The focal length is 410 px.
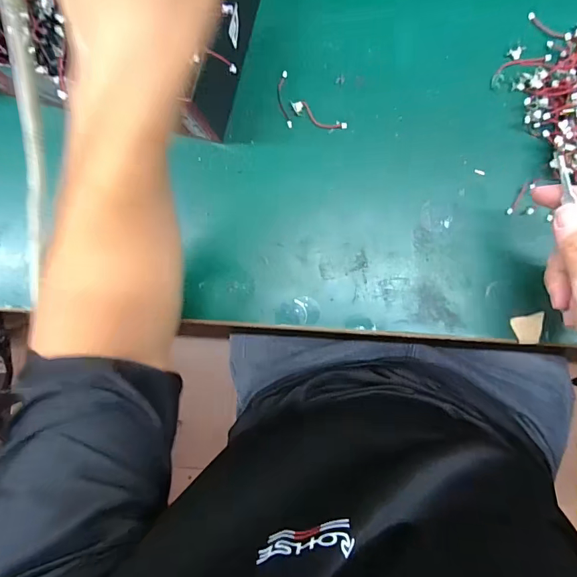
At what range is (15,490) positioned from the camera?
226 millimetres

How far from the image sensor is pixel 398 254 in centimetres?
38.5

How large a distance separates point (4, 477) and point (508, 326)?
389mm

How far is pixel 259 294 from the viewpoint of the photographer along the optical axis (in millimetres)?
400

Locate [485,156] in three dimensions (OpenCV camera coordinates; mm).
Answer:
(181, -121, 374)

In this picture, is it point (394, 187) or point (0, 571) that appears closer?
point (0, 571)

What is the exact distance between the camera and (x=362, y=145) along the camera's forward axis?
39.0 centimetres

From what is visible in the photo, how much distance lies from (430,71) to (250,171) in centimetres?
19.3

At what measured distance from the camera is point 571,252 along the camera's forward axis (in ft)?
0.901

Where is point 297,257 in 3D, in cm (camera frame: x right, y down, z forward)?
(0.9, -3.1, 39.9)

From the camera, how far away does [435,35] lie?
0.382 meters

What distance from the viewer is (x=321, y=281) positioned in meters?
0.395

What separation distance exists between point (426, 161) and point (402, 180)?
28 millimetres

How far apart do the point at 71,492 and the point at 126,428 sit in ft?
0.169

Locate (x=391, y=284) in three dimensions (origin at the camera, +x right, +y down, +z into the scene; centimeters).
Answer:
(9.6, -0.4, 38.5)

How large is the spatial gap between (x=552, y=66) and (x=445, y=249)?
182mm

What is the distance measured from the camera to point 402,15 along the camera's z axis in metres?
0.385

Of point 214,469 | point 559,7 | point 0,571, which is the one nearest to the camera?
point 0,571

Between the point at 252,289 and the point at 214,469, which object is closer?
the point at 214,469

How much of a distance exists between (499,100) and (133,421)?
0.406m

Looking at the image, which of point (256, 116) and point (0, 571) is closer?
point (0, 571)

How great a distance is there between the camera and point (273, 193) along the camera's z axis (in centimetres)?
40.1

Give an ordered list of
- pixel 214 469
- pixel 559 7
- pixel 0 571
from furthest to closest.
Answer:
pixel 559 7, pixel 214 469, pixel 0 571
